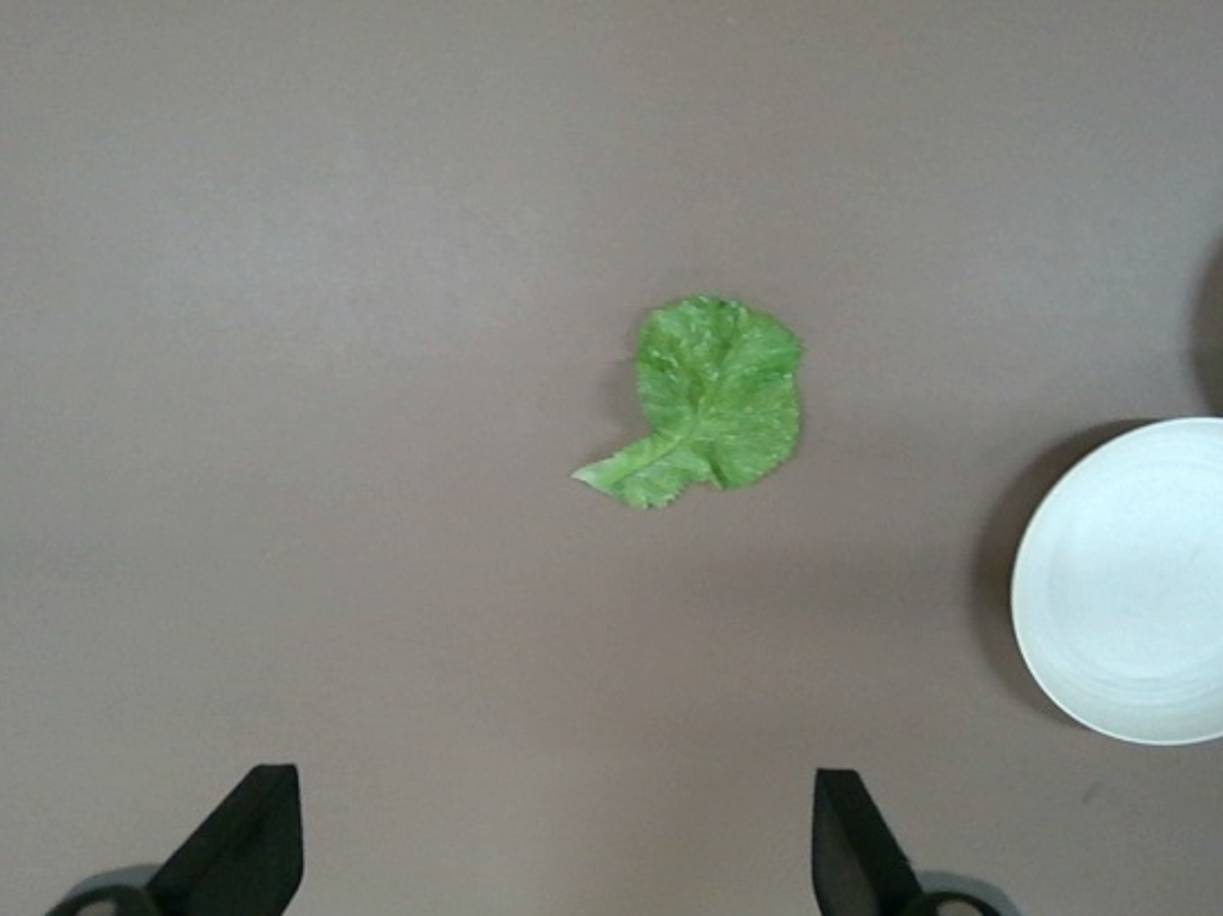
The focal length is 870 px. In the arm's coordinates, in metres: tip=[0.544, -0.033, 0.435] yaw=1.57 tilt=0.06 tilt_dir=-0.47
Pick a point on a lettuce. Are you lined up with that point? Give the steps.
Lettuce: pixel (707, 400)
Where the gripper would land: (612, 493)
Error right in the image ≈ 0.065 m
Error up in the image ≈ 0.063 m
Image right, in the arm's axes = (cos(yaw), sin(yaw)) = (cos(1.57), sin(1.57)) = (0.001, 1.000)
Image up, in the arm's axes = (-sin(yaw), cos(yaw)) = (-1.000, 0.001)
Move = error right · image right + error up · image up = 0.065 · (0.001, 1.000) + 0.063 · (-1.000, 0.001) = (-0.063, 0.065) m
Goal = tip + move = (0.544, -0.033) + (-0.063, 0.065) = (0.481, 0.032) m
Length of the move = √((-0.063)² + 0.065²) = 0.091 m
Lined up (within 0.02 m)? 0.091 ≥ 0.02, so no
